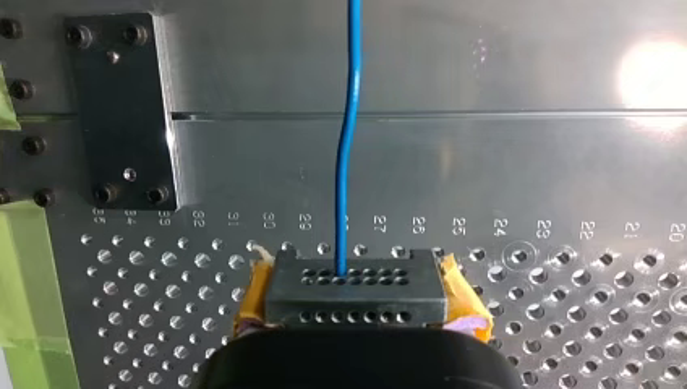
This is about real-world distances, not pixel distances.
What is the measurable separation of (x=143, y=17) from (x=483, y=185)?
18.4 centimetres

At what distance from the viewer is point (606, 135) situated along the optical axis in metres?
0.22

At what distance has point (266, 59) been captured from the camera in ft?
0.78

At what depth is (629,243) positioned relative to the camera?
23.5 centimetres

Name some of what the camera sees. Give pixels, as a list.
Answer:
- black perforated block (357,287)
- blue cable (349,138)

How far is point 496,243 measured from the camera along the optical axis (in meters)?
0.24

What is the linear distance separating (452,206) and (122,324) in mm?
209

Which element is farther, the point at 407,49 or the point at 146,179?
the point at 146,179

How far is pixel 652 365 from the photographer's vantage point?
250 millimetres

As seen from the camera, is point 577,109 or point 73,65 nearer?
point 577,109

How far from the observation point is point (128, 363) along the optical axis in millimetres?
305

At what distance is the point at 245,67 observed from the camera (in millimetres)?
240

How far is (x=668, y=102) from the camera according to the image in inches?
8.44

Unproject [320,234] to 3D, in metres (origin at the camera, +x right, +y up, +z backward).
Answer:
(-0.014, -0.014, -0.259)

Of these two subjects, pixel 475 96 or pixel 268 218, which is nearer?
pixel 475 96

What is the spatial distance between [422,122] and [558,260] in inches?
3.79

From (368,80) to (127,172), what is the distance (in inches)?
5.43

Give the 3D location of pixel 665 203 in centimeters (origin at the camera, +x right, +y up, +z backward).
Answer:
(14.8, 0.2, -22.7)
